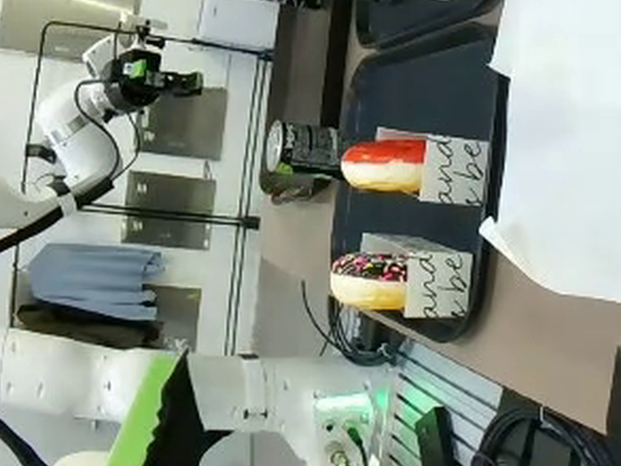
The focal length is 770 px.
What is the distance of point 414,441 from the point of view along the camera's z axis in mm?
939

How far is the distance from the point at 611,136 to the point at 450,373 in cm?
52.9

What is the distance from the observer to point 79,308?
161.63 inches

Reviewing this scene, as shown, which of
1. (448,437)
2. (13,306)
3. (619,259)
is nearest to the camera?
(619,259)

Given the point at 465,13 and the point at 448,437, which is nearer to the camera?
the point at 465,13

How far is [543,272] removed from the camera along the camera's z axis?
443 millimetres

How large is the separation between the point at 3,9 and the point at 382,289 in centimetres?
387.6

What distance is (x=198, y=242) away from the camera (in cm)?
421.1

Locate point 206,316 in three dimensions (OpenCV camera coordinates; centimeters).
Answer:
(-57.9, 46.9, 427.0)

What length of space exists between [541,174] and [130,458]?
0.385 m

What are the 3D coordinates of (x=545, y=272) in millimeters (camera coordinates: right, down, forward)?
(138, 25, 440)

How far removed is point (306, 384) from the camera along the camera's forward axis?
102.9 centimetres

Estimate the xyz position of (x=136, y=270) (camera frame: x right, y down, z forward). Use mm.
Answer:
(-943, 209, 4130)

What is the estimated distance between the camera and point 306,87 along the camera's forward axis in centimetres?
90.9

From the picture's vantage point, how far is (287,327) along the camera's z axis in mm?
3965

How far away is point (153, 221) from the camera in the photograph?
4.168 meters

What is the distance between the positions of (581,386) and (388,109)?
13.10 inches

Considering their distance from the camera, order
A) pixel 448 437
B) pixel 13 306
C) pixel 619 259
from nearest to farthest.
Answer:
pixel 619 259, pixel 448 437, pixel 13 306

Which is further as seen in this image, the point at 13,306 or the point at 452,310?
the point at 13,306

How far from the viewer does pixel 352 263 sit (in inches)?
25.08

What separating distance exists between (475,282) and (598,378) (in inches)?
5.51

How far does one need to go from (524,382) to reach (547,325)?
0.049 metres

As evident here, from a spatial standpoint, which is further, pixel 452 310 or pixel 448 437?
pixel 448 437
